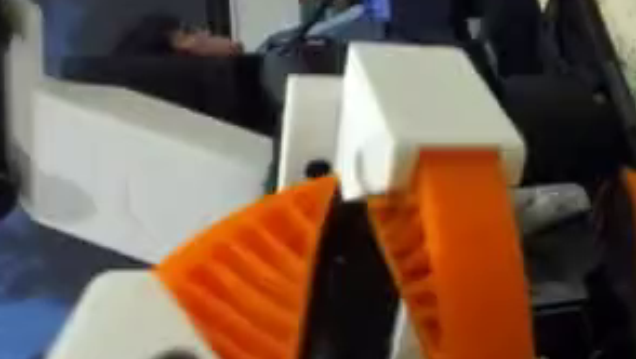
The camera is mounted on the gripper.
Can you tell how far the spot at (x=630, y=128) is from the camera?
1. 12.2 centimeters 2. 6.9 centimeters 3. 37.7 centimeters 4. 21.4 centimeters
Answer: 3. 37.7 centimeters
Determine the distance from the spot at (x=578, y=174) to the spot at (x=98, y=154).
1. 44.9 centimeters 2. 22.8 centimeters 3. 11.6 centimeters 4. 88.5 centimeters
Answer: 2. 22.8 centimeters
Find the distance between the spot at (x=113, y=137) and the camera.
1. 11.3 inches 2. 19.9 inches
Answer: 1. 11.3 inches
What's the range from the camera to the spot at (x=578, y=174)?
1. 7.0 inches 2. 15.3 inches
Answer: 2. 15.3 inches
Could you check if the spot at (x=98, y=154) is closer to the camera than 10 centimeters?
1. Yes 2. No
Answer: 2. No
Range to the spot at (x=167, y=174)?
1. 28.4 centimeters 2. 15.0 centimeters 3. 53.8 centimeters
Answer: 1. 28.4 centimeters
